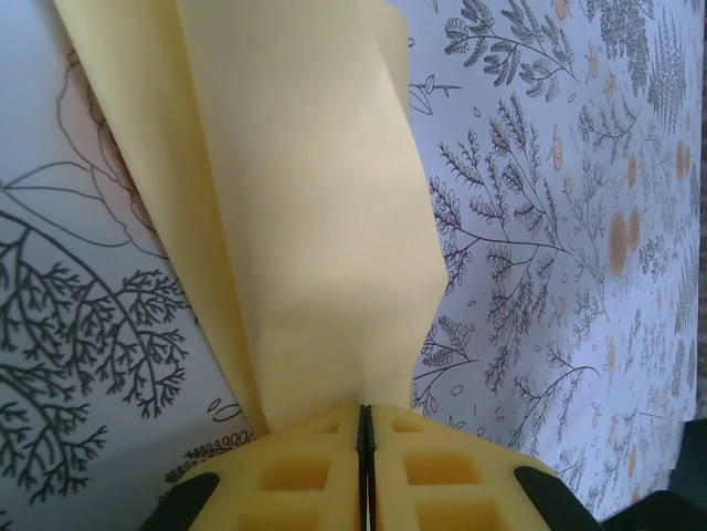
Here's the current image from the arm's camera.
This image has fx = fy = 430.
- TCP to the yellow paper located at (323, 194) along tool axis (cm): 1.2
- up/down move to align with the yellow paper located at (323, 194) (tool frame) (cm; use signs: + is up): 4.8
